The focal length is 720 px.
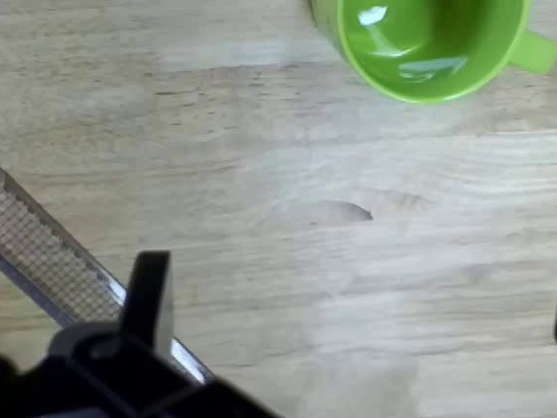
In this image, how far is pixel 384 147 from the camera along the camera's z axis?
0.440 metres

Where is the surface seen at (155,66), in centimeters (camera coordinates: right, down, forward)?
(-7.1, -8.2, 41.0)

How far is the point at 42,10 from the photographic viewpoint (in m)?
0.394

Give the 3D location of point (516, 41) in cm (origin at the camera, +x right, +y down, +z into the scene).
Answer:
(10.4, -7.4, 32.6)

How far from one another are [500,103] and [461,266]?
0.108m

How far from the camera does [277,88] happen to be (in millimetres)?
421

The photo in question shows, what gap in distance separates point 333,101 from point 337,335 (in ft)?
0.524

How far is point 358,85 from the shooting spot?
1.394ft

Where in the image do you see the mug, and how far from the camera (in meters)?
[439, 11], 0.407 meters

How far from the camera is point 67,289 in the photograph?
45.4cm

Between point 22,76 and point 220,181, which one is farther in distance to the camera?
point 220,181

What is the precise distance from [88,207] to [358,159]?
16.7cm

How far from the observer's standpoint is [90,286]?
45.5cm

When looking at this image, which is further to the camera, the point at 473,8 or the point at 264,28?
the point at 264,28

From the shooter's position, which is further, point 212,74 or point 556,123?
point 556,123

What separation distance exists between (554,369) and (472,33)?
10.31 inches

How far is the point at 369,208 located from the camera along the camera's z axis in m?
0.454

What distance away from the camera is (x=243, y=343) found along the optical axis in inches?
18.99
